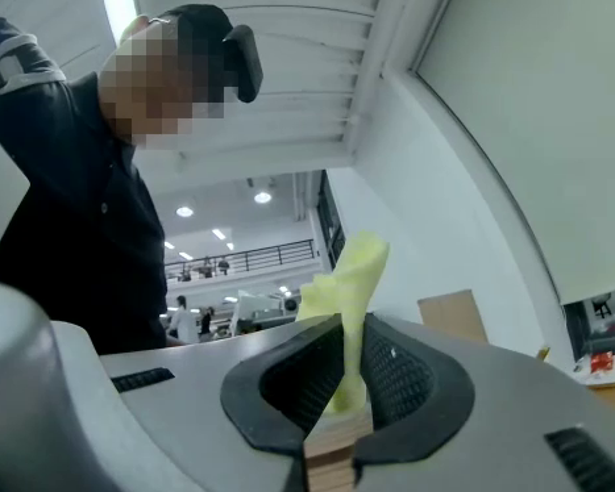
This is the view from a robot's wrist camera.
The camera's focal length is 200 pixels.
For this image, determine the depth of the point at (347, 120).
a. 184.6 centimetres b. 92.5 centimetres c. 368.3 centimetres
a. 184.6 centimetres

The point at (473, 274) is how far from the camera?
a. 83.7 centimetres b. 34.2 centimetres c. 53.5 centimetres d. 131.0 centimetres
a. 83.7 centimetres

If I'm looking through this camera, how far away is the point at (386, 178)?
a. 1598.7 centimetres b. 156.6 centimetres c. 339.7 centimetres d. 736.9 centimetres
b. 156.6 centimetres

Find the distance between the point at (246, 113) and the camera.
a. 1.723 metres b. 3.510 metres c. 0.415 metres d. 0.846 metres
a. 1.723 metres

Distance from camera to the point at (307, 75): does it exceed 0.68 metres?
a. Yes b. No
a. Yes

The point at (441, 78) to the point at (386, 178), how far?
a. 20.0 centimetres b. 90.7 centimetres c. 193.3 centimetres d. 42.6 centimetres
b. 90.7 centimetres

